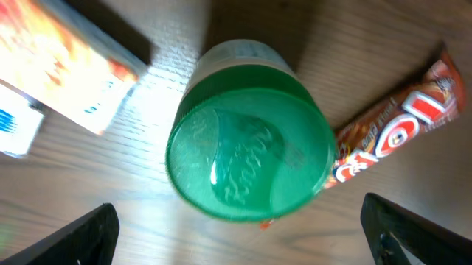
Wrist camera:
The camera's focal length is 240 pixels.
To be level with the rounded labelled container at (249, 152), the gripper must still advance 0.9 centimeters.
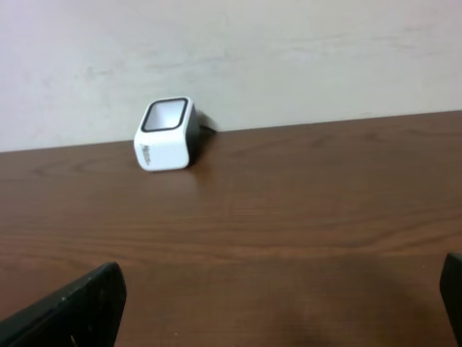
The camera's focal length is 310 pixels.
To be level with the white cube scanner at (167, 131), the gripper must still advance 39.0 centimeters.
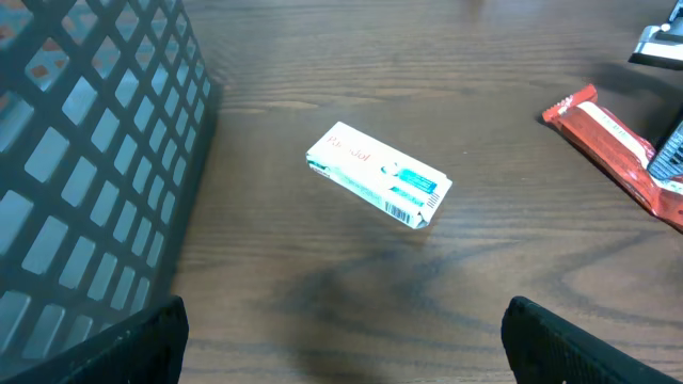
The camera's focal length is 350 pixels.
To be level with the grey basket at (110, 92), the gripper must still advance 13.8 centimeters.
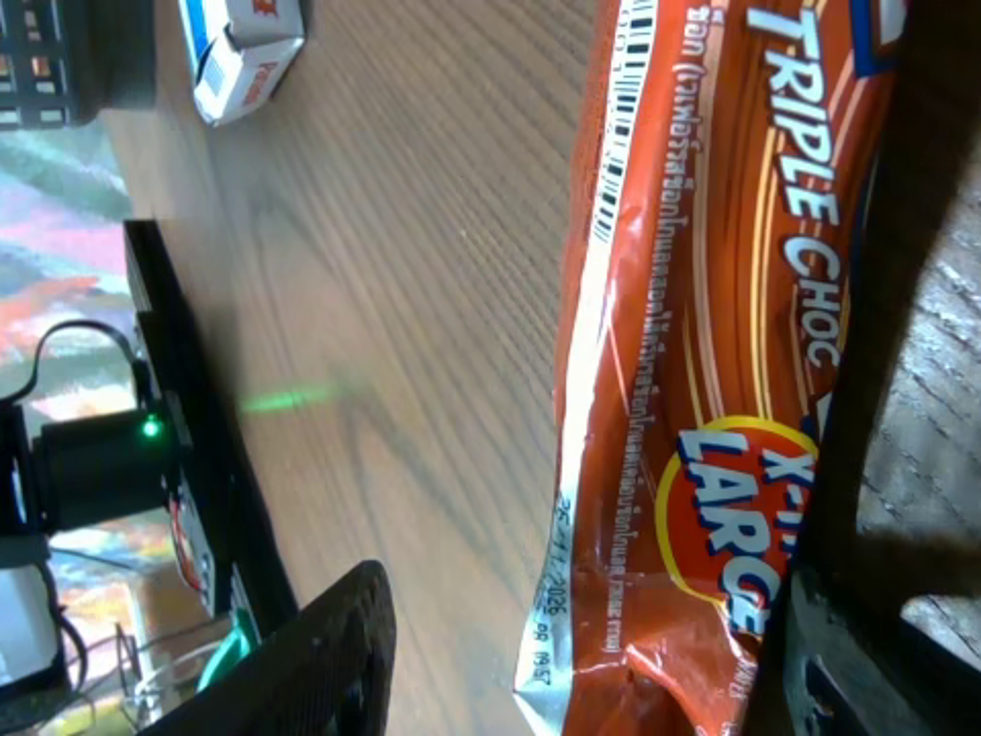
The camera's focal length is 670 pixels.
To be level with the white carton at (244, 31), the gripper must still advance 14.2 centimeters.
